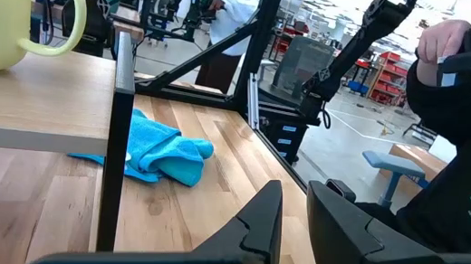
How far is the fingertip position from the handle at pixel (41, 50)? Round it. 0.21 m
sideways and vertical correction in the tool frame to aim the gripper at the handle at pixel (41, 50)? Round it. left 0.17 m, up 0.05 m
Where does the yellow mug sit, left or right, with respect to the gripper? left
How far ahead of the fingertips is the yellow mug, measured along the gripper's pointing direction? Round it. 0.10 m
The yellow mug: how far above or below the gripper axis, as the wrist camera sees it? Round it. up 0.05 m
